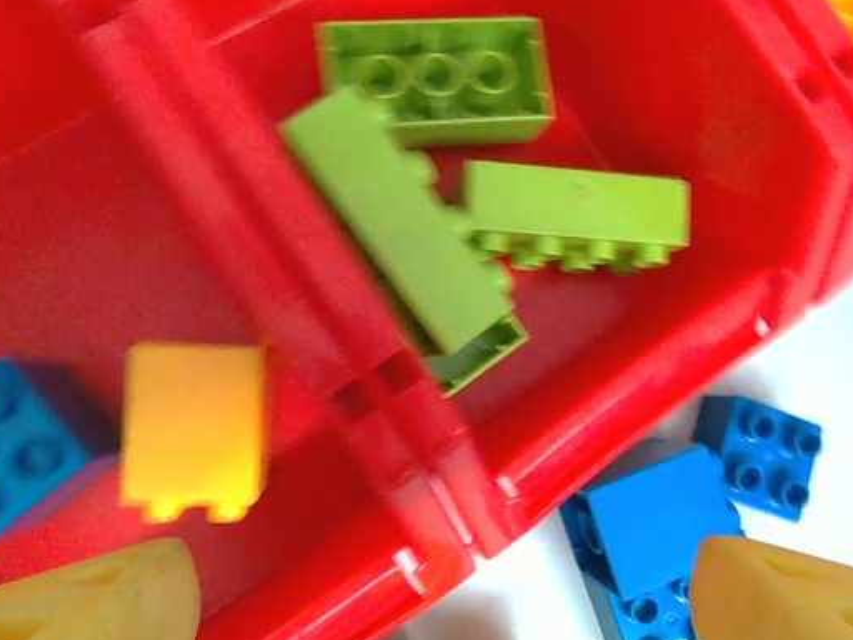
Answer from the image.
Gust hitting the yellow lego at (192, 450) on its centre-facing side: would it move right or left in the photo? Left
Sweeping a vertical line from the image's left edge toward its right, would it reach the blue lego at (767, 447) before the yellow lego at (192, 450)? No
Which vertical edge of the picture, right or left, is furthest from the blue brick at (640, 520)? Left
